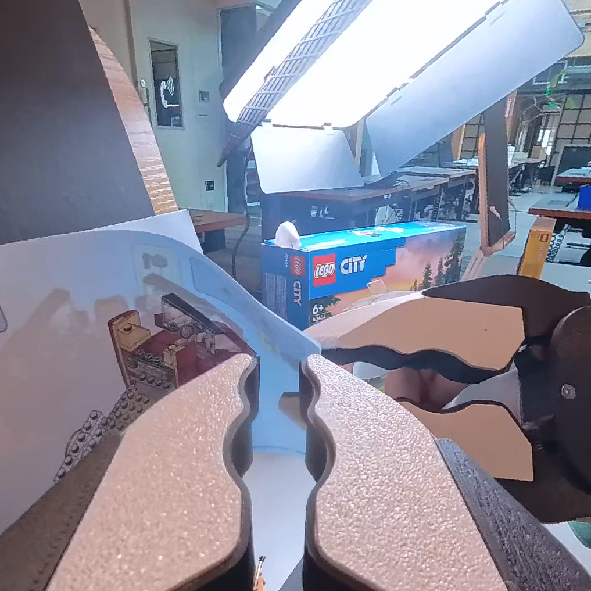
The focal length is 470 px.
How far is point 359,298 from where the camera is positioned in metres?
0.528

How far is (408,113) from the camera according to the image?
1.994 ft

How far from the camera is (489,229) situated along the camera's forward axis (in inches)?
40.16

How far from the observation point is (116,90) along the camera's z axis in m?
0.242

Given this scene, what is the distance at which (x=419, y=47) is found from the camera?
54.5cm

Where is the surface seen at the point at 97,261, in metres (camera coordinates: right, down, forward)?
(-0.076, -0.010, 0.183)

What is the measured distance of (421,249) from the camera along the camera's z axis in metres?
0.580

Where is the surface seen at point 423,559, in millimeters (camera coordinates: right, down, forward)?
(20, 40, 64)

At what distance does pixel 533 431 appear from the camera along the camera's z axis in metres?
0.169

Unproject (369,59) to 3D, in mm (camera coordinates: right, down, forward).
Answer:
(74, -221, 532)

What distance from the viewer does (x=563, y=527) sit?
0.407 meters

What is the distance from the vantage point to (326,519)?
0.071 m
